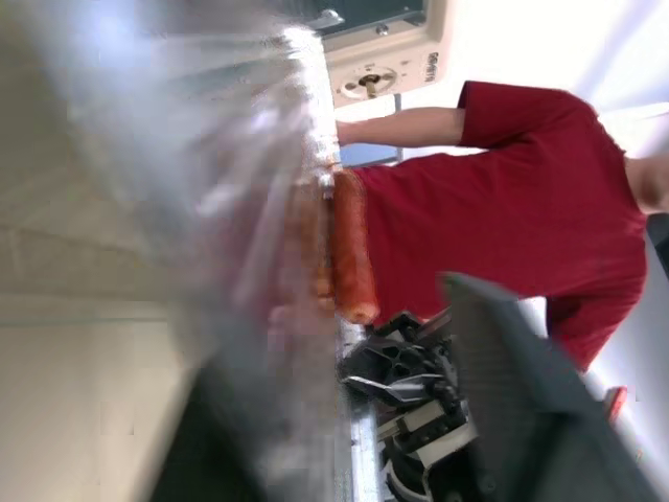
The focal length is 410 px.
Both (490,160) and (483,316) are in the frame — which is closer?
(483,316)

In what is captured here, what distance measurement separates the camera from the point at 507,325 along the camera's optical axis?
0.071 m

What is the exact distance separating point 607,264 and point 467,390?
919 mm

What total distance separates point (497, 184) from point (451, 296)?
2.633 ft

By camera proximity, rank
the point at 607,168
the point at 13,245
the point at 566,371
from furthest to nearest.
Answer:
the point at 607,168 > the point at 13,245 > the point at 566,371

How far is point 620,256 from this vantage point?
0.833 meters

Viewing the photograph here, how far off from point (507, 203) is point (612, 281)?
277 mm

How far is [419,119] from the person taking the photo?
890 millimetres

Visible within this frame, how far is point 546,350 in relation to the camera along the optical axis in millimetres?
68

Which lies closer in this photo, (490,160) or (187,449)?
(187,449)

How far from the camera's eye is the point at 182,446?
0.212 ft

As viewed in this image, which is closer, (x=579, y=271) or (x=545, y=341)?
(x=545, y=341)

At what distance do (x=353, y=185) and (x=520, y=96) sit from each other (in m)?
0.758

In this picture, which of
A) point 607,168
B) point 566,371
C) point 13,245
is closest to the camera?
point 566,371

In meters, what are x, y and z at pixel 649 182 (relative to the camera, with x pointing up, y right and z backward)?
(0.136, 0.618, -0.799)

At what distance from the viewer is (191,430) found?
67 millimetres

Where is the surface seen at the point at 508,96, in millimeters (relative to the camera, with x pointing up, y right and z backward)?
(321, 359, -845)

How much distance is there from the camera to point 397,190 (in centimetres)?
86.3

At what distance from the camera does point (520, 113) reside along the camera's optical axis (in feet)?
2.765

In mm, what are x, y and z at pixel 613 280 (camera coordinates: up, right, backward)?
(-59, 573, -839)

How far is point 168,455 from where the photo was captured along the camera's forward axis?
0.207 feet

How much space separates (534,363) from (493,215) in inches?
32.13
